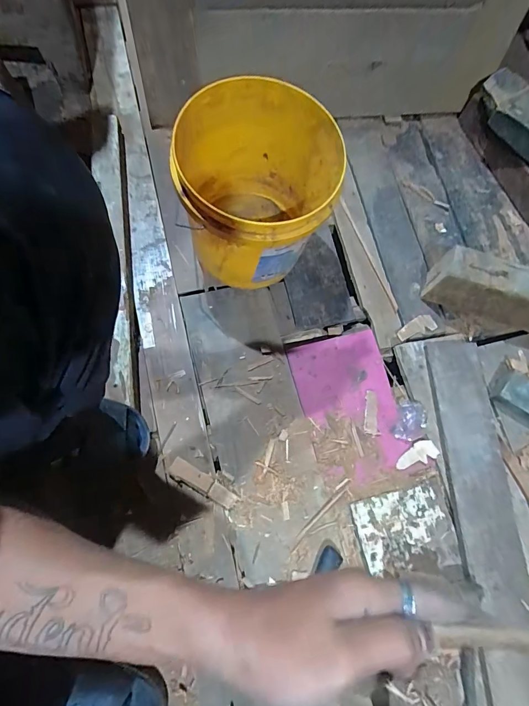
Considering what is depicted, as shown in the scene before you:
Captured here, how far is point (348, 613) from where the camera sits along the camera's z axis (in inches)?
8.15

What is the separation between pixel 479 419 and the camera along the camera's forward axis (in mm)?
695

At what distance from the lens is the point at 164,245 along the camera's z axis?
2.530 feet

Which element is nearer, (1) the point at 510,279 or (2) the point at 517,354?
(1) the point at 510,279

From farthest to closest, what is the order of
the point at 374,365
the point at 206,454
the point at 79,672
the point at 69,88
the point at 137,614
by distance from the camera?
1. the point at 69,88
2. the point at 374,365
3. the point at 206,454
4. the point at 79,672
5. the point at 137,614

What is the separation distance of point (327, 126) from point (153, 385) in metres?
0.532

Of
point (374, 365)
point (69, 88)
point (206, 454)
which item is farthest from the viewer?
point (69, 88)

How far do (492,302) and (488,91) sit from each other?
489mm

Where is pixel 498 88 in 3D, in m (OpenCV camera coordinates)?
(0.507, -0.572, 0.805)

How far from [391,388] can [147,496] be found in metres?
0.497

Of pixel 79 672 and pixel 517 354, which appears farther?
pixel 517 354

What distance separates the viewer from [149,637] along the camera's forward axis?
22.1cm

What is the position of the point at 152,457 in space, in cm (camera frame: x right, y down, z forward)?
(-19.8, 18.5, 65.9)

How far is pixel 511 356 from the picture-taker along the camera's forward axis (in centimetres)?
76.0

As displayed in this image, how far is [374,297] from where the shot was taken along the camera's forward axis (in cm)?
77.1

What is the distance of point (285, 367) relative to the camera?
2.396 ft

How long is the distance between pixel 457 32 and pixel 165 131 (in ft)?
2.118

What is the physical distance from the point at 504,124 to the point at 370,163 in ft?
0.922

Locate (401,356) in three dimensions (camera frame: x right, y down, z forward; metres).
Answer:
(0.273, 0.006, 0.739)

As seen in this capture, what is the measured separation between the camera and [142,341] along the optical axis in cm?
71.6

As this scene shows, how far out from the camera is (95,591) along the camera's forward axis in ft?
0.752

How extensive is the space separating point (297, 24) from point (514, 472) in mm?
947

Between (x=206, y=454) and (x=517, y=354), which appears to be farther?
(x=517, y=354)
